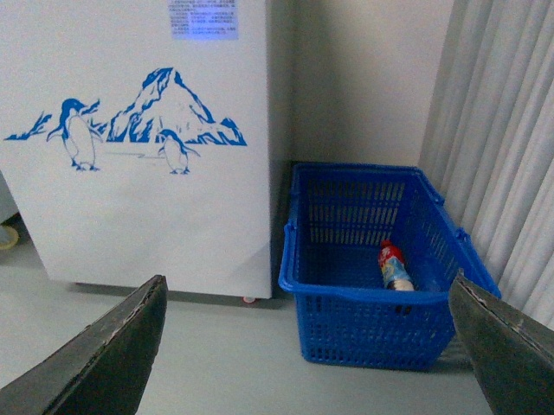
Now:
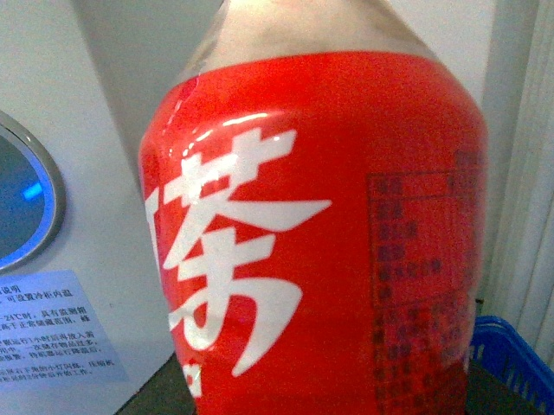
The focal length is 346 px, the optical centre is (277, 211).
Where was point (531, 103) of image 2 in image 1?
out of view
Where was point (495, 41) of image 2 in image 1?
out of view
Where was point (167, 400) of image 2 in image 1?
on the gripper
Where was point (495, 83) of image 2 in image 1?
out of view
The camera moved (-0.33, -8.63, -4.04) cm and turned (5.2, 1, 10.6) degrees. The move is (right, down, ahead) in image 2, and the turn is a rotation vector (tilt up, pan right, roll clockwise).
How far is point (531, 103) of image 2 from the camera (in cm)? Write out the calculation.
Same point in image 1: out of view, so can't triangulate
Depth by eye ≈ 49.5 cm
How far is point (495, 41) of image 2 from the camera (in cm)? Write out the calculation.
Same point in image 1: out of view, so can't triangulate
Depth by eye ≈ 53.2 cm
